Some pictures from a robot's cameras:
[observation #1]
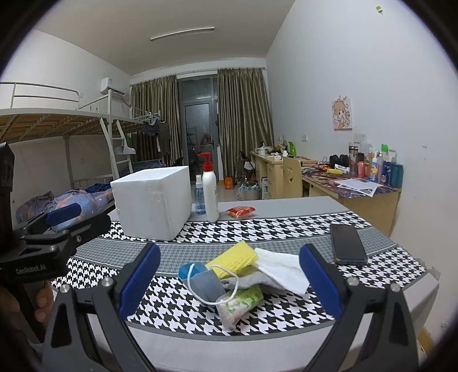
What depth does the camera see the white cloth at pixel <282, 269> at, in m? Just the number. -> 0.245
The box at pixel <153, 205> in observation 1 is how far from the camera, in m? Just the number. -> 0.379
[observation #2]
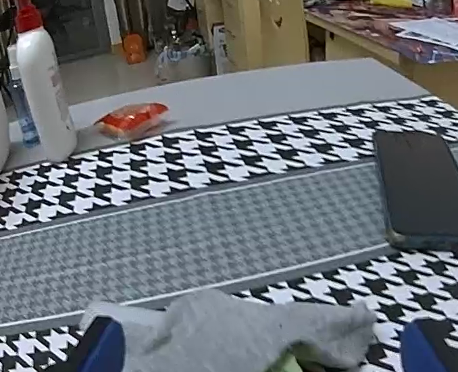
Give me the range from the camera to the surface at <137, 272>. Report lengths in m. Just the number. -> 0.279
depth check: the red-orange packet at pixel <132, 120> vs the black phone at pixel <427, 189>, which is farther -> red-orange packet
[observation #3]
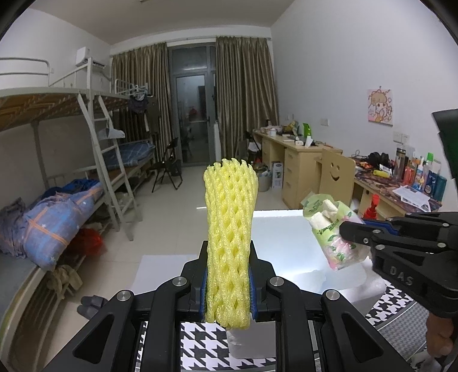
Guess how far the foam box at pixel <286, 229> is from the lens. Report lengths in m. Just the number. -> 0.271
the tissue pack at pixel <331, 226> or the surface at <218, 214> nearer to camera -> surface at <218, 214>
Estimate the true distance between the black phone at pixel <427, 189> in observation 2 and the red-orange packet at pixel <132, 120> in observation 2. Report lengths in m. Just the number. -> 0.302
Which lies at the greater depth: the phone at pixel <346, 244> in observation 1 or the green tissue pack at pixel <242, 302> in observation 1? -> phone
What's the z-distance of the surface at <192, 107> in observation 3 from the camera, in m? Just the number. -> 3.419
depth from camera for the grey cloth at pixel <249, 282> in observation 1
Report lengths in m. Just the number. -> 0.205
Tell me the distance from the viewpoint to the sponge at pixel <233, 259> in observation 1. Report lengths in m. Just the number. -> 0.252
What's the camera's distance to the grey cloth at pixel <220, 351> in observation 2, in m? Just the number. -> 0.179
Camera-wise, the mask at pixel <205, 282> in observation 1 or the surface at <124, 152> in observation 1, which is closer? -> mask at pixel <205, 282> in observation 1
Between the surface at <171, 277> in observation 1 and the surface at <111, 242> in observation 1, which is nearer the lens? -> surface at <171, 277> in observation 1
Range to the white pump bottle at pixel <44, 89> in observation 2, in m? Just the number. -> 0.384
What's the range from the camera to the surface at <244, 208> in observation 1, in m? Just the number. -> 0.522
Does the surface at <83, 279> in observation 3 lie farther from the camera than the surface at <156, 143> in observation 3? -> No.
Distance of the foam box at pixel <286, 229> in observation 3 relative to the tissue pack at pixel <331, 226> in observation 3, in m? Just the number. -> 0.108
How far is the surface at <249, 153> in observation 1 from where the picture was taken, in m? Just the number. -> 3.789
